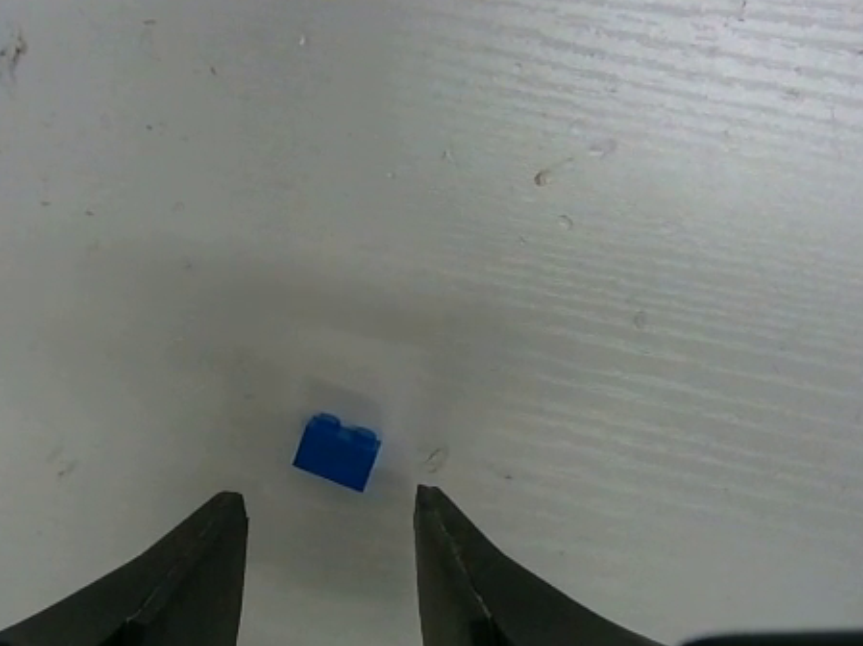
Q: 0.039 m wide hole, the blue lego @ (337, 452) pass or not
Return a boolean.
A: True
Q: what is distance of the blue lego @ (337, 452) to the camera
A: 6.2 in.
